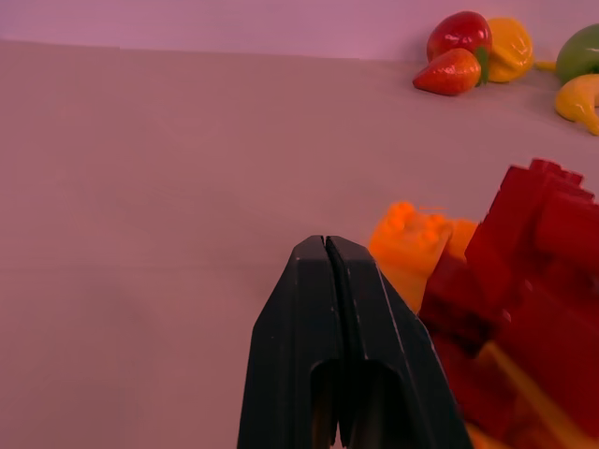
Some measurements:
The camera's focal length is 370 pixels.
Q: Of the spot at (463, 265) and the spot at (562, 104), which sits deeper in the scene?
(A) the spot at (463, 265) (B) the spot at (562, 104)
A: B
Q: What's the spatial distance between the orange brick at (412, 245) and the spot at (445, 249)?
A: 14 mm.
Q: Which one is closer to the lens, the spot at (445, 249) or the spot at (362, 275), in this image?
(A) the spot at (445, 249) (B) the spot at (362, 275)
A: B
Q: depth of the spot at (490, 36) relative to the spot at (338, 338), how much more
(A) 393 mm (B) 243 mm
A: A
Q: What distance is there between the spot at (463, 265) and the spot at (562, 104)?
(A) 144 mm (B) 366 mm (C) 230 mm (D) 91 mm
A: B
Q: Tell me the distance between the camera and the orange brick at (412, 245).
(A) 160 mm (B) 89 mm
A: A
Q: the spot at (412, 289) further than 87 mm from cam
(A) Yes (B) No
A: A
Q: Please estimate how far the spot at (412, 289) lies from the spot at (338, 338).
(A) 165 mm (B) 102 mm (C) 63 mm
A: B
